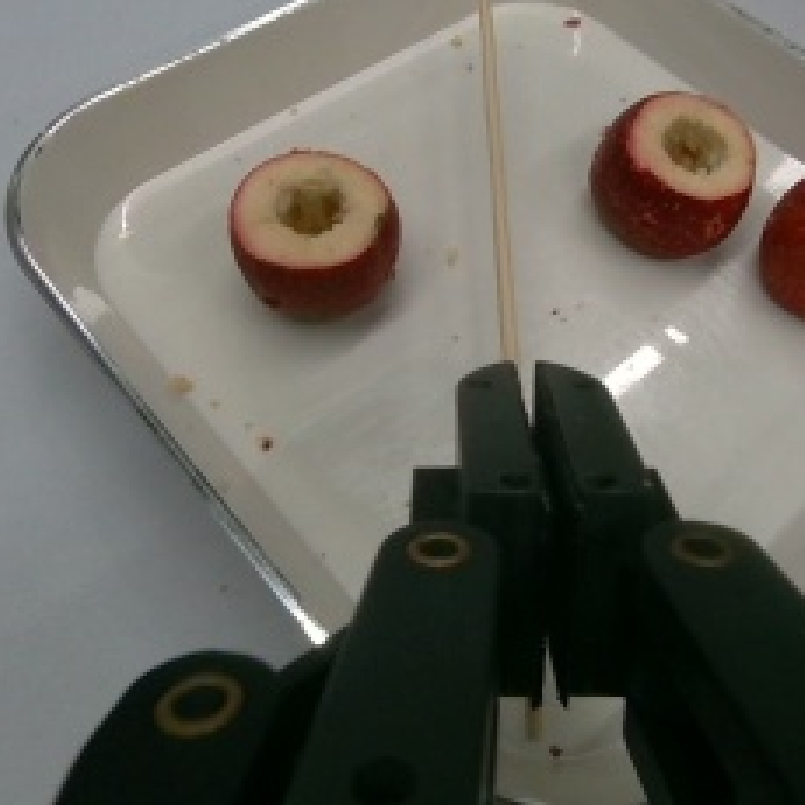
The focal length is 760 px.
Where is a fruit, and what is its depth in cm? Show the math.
Location: (316, 218)
Endpoints: (232, 234), (400, 234)
Span in the image = 400 - 232 = 168 px
Real span ~ 2.8 cm
Depth = focal length * real span / span in the image = 760 * 2.8 / 168 = 12.7 cm
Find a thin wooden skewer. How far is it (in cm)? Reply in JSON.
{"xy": [488, 12], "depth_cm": 18.3}
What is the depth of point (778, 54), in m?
0.163
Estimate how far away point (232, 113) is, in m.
0.158
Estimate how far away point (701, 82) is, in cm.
17.7
